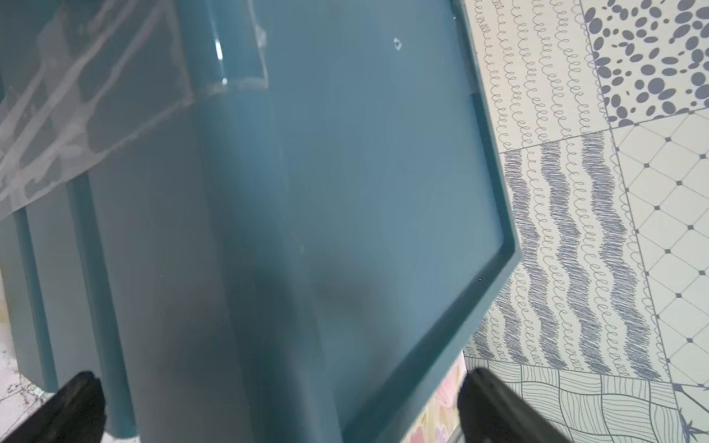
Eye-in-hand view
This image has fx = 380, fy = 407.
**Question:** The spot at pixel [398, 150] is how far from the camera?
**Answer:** around 5.2 in

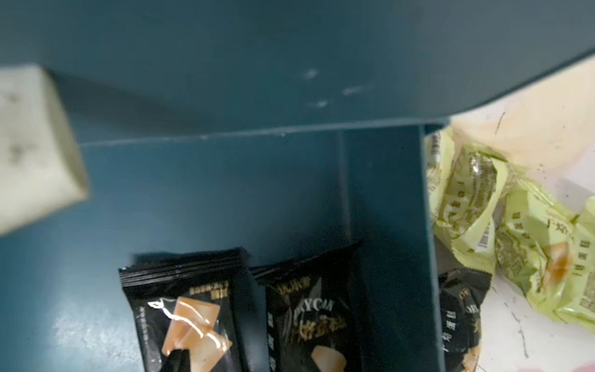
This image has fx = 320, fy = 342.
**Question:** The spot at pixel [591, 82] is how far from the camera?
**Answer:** around 11.7 in

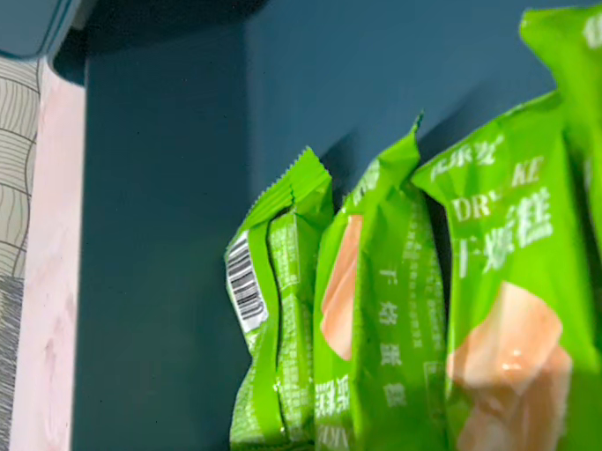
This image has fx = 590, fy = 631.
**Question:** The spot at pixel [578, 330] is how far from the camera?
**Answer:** around 3.3 in

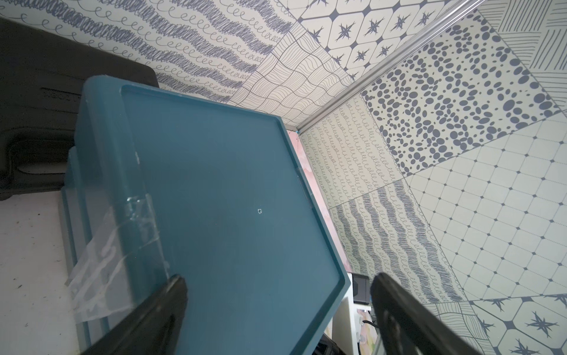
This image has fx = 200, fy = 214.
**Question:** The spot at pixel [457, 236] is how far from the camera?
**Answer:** around 22.3 in

